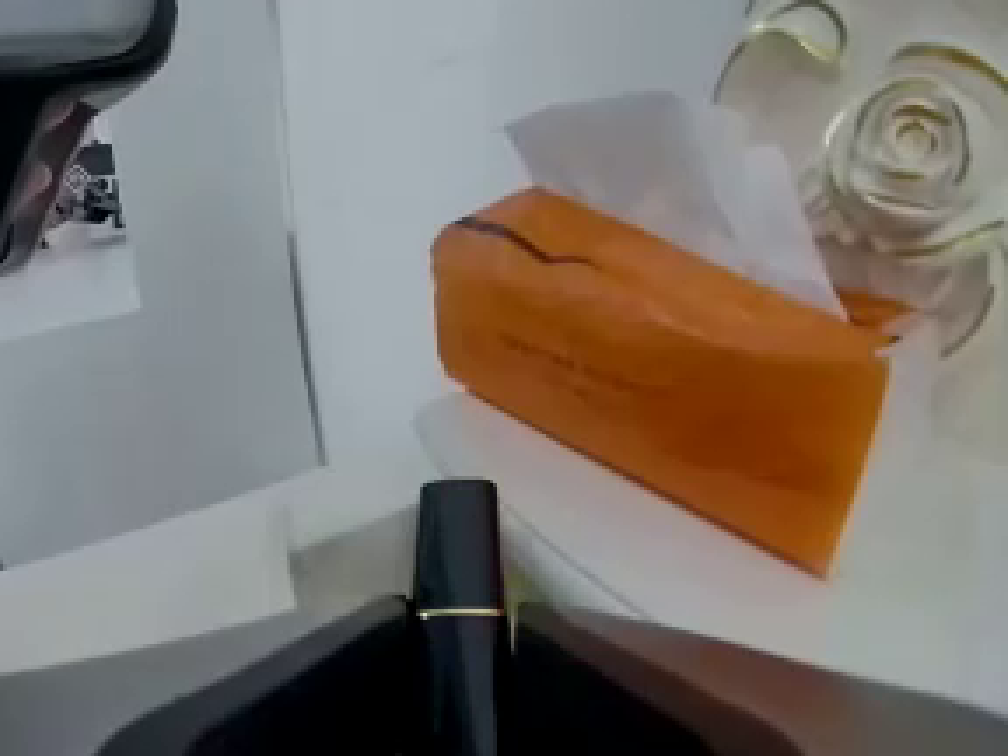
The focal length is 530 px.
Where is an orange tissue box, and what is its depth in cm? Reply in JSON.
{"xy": [673, 369], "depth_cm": 12.7}
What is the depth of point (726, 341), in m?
0.116
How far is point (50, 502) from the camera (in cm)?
73.7
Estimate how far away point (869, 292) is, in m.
0.158
